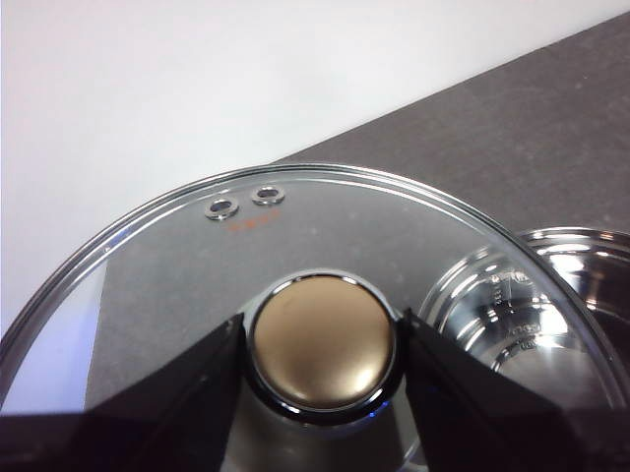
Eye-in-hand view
The distance between the lens and pixel (268,296) is 4.7 inches.
Seen from the camera, pixel (84,24) lies at a depth of 23.5 inches.
Depth-wise, of pixel (17,225) and pixel (503,183), the nearer is pixel (503,183).
Of pixel (605,350) and pixel (341,384), the one sitting further away is pixel (605,350).
The camera sees pixel (265,219) at a depth of 7.9 inches.
